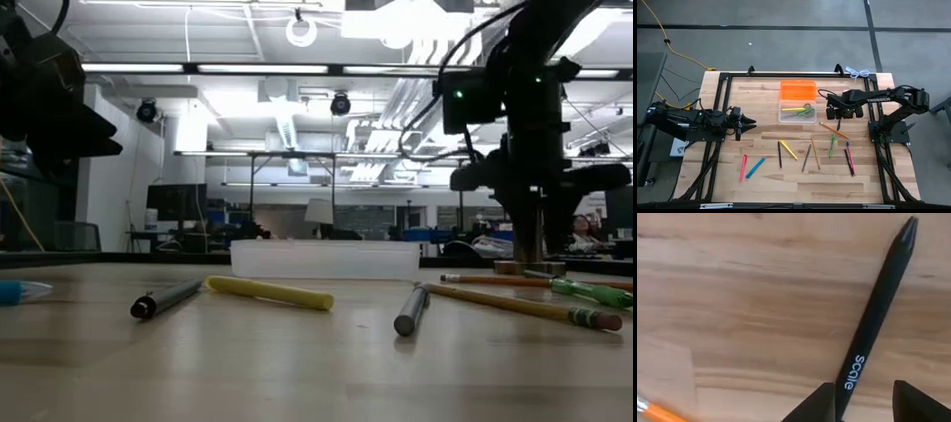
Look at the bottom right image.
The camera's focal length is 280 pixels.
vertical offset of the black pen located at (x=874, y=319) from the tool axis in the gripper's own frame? up 2.1 centimeters
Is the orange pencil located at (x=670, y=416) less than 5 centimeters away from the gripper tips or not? no
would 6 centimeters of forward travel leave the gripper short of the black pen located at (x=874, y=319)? no
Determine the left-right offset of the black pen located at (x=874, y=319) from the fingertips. right 0.8 centimeters
